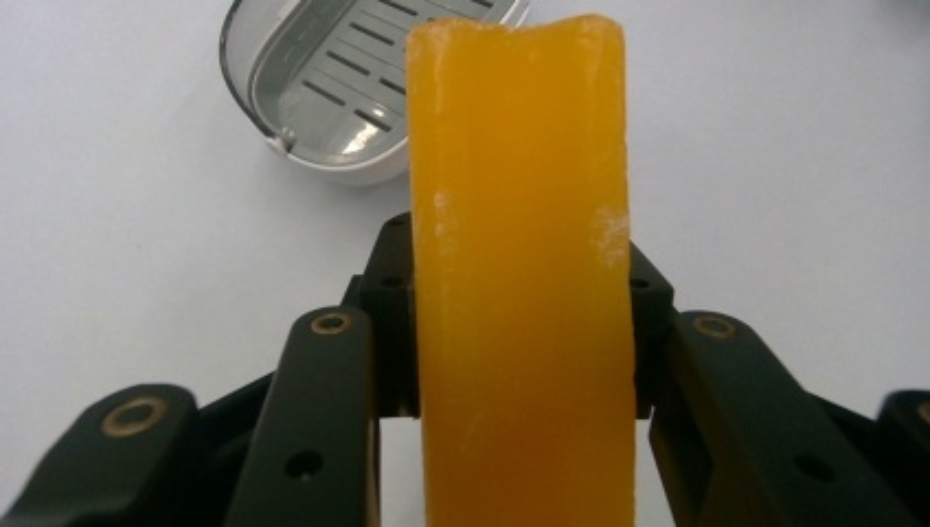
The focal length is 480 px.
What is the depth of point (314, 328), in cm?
7.6
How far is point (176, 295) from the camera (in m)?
0.216
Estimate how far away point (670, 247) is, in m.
0.217
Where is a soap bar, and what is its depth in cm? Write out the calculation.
Position in the image: (514, 91)
Edges: (415, 276), (628, 270)
Apparent span = √((628 − 415)² + (276 − 270)²) = 213 px
Real span ≈ 3.4 cm
Depth = focal length × real span / apparent span = 480 × 3.4 / 213 = 7.7 cm
